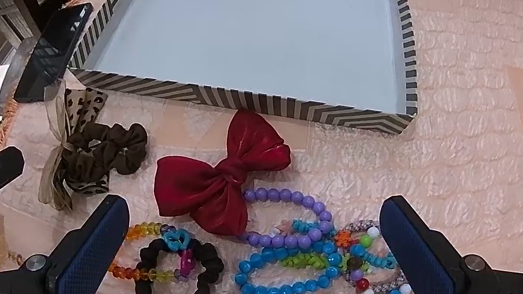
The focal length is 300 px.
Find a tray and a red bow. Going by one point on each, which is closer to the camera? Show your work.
Tray: pixel (272, 26), depth: about 30.4 cm
Red bow: pixel (189, 185), depth: about 21.3 cm
Compare the depths: 21.3 < 30.4
Answer: red bow
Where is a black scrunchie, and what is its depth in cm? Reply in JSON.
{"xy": [205, 253], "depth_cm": 19.2}
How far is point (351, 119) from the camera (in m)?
0.228
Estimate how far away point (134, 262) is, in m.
0.200
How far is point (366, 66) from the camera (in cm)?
27.0
